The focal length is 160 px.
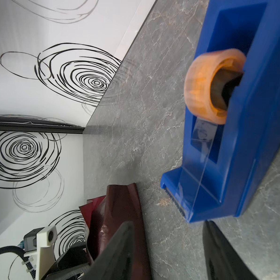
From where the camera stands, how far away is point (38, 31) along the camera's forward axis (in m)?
0.413

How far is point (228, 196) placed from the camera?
0.361ft

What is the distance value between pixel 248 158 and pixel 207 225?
0.170 feet

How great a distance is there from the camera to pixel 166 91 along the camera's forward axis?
0.818ft

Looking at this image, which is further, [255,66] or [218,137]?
[218,137]

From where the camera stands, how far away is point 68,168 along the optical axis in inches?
35.87

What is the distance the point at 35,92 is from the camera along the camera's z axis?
659 mm

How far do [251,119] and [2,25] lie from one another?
53.0 centimetres

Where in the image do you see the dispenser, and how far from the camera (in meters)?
[263,121], 0.085 meters

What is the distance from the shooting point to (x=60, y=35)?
419mm

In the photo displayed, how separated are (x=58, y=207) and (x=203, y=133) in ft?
3.004

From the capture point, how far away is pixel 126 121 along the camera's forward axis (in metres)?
0.393

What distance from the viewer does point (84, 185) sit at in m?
0.840

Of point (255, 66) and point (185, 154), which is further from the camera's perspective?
point (185, 154)

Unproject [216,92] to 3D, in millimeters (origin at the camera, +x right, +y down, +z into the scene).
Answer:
(45, -26, 86)

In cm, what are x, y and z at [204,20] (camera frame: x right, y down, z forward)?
(4.5, -7.6, 10.1)

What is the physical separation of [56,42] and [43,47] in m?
0.047
